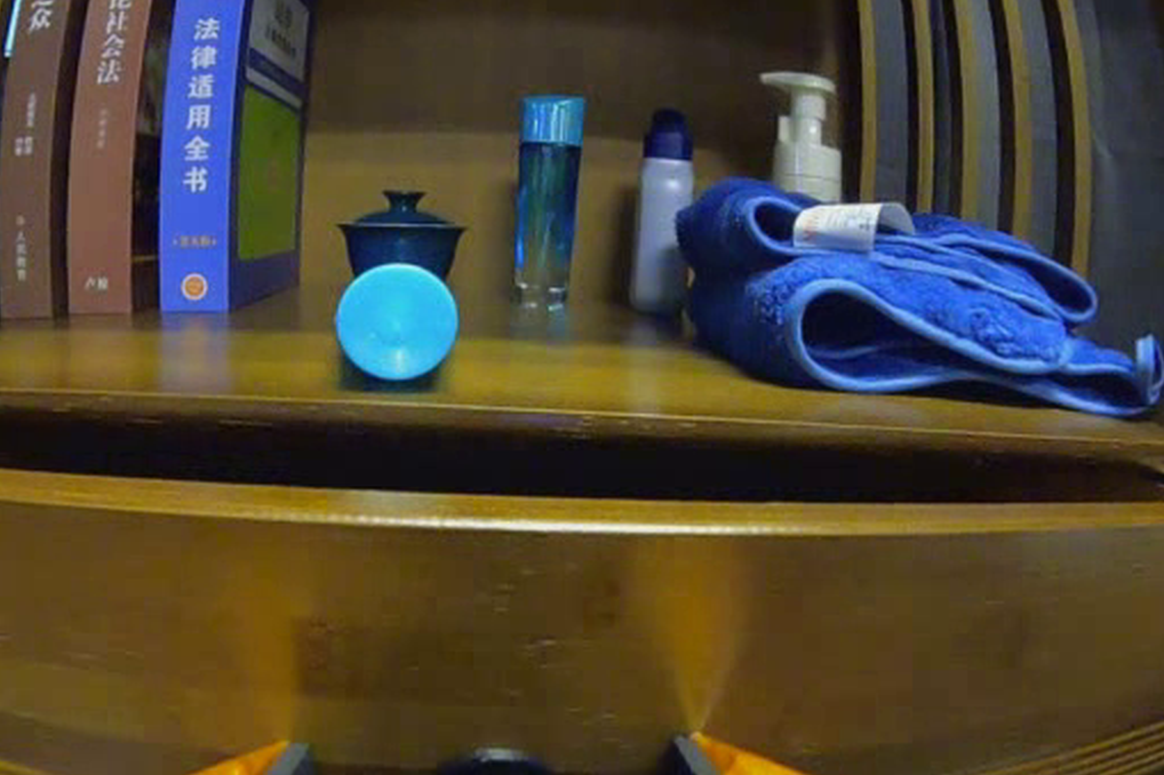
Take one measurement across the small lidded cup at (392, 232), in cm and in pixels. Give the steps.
True size ≈ 6.7 cm
Endpoints: (339, 230), (460, 236)
Size in the image = √((460 - 339)² + (236 - 230)²) = 121 px
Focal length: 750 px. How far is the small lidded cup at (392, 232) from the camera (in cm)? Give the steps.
Distance from the camera = focal length · true size / size in the image = 750 · 6.7 / 121 = 41.5 cm
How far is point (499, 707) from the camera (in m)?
0.131
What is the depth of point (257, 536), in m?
0.119
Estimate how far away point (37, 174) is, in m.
0.299
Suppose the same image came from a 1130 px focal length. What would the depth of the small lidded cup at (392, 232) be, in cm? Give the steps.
Distance from the camera = focal length · true size / size in the image = 1130 · 6.7 / 121 = 62.6 cm
